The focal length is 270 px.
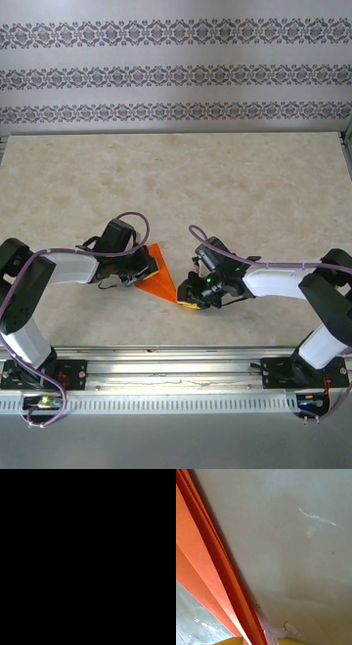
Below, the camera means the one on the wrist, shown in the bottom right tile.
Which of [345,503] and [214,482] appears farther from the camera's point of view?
[214,482]

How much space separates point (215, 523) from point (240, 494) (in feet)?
0.056

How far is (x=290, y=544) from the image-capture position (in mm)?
69

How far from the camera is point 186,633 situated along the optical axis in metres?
0.146

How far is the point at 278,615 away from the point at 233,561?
0.023 meters

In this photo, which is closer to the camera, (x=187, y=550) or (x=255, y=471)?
(x=255, y=471)

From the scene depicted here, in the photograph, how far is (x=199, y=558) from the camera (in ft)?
0.310

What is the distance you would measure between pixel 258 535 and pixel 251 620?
34 millimetres

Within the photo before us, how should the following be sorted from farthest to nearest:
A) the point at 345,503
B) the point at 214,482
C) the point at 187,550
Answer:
the point at 187,550
the point at 214,482
the point at 345,503

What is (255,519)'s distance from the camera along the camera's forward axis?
0.072 meters

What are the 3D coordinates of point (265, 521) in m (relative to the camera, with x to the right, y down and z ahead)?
(0.000, -0.010, 0.070)

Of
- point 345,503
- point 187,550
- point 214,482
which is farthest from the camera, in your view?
point 187,550

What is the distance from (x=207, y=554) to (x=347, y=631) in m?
0.049

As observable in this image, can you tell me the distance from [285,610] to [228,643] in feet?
0.069

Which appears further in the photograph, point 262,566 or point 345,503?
point 262,566

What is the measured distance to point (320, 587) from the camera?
0.226ft

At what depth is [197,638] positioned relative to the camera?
13.9 cm

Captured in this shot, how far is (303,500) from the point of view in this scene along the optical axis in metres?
0.060

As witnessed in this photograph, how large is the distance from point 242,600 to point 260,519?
0.033 m

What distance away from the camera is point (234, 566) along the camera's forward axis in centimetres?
8.9

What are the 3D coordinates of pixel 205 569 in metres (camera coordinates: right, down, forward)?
(-0.021, 0.004, 0.095)

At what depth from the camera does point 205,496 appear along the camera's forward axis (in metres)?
0.082

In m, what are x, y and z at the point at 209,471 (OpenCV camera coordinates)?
(-0.016, -0.025, 0.075)
